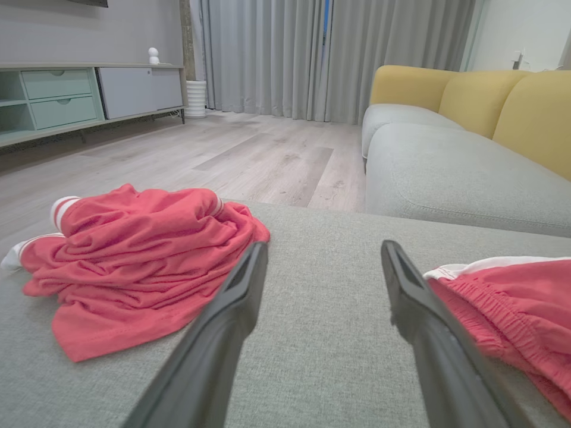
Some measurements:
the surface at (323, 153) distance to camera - 7.3 ft.
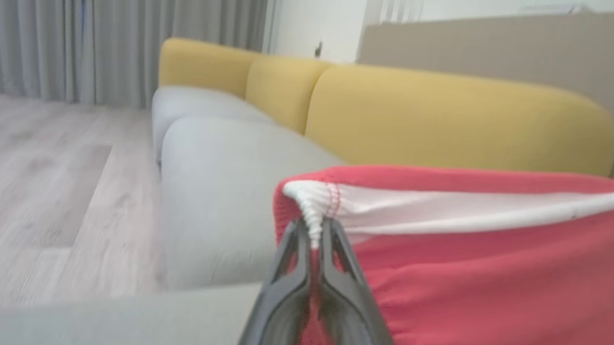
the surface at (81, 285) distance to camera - 2.9 ft.
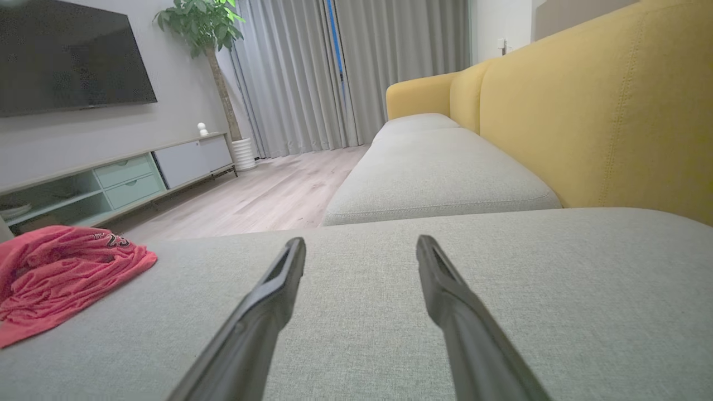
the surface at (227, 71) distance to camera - 12.0 ft.
